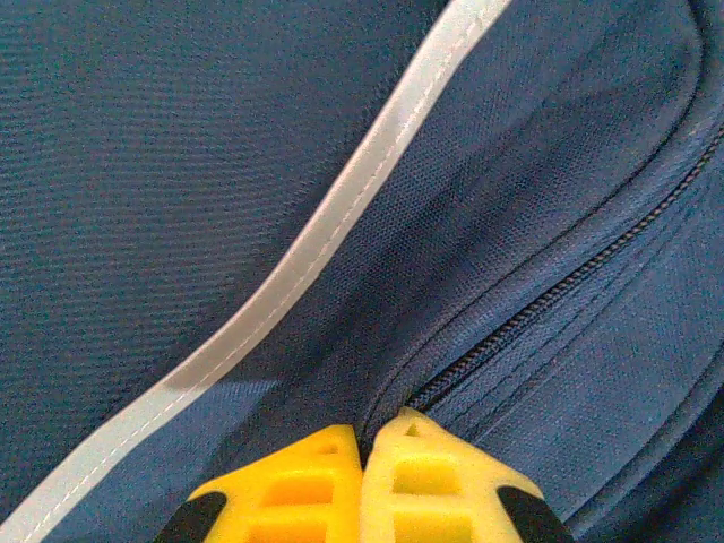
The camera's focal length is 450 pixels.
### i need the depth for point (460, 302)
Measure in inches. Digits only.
3.6

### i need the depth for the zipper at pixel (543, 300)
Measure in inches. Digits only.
3.6

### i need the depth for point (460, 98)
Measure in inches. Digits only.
3.8

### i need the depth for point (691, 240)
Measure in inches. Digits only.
4.2

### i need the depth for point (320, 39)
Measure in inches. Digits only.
3.7

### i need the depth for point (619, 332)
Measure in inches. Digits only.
4.2

